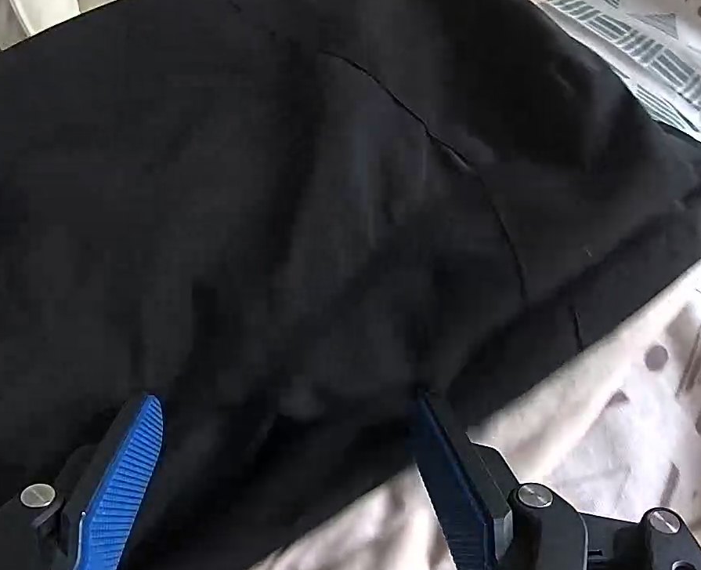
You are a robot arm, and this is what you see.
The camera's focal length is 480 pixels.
<question>I need the depth offset of the spot at 86,228 relative to the spot at 457,485, please.</question>
<answer>6.7 centimetres</answer>
<question>The spot at 113,460 vs the spot at 207,345: is the first one nearer the camera? Answer yes or no.</question>
<answer>Yes</answer>
<question>For this photo, is the spot at 70,386 or the spot at 382,147 closer to the camera?</question>
<answer>The spot at 70,386</answer>
<question>what is distance of the spot at 157,372 to the camera</question>
<answer>13.9 centimetres</answer>
<question>Say how far the spot at 113,460 is from the spot at 157,372.</question>
<answer>5.6 centimetres</answer>
<question>Estimate the real-world distance between the spot at 86,228 and the spot at 457,485.</question>
<answer>14.4 centimetres</answer>
